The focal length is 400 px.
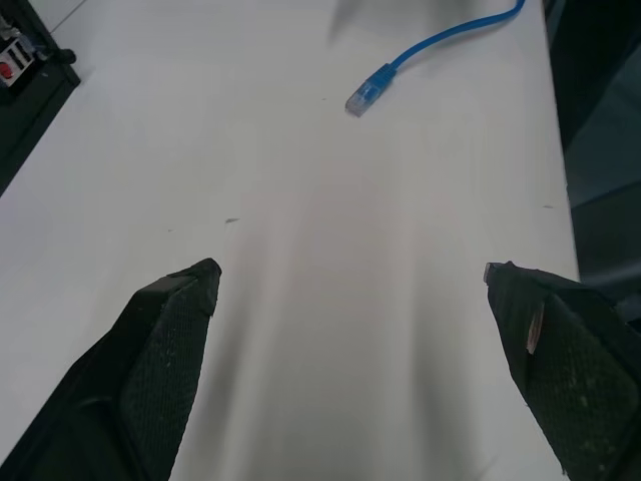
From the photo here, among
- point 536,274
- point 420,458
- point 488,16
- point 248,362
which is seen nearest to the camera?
point 536,274

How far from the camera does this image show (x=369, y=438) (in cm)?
15.3

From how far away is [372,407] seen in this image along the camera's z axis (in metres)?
0.159

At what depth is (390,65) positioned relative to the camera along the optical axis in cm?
25.6

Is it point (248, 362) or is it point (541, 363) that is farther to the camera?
point (248, 362)

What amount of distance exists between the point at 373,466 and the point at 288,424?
36mm

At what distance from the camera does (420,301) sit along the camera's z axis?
18.1 centimetres

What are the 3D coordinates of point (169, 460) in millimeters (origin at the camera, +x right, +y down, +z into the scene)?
(-27, 39, 70)

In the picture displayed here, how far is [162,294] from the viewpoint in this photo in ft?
0.252

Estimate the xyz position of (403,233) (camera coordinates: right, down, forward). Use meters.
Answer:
(0.042, -0.004, 0.201)

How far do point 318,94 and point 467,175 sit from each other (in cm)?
11.1

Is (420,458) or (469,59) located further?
(469,59)

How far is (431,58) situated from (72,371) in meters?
0.283

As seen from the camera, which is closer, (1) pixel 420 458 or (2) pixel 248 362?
(1) pixel 420 458

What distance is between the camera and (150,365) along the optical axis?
65 mm

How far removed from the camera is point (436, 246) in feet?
0.643

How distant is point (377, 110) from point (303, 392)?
17.5cm

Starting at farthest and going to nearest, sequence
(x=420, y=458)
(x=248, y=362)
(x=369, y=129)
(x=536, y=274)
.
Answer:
1. (x=369, y=129)
2. (x=248, y=362)
3. (x=420, y=458)
4. (x=536, y=274)

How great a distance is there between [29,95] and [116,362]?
26.8 centimetres

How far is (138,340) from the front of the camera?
0.065 meters

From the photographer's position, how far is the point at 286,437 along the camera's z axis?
0.508 feet

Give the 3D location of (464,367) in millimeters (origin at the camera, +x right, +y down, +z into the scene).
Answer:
(60, 52, 164)

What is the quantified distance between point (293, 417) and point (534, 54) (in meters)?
0.284
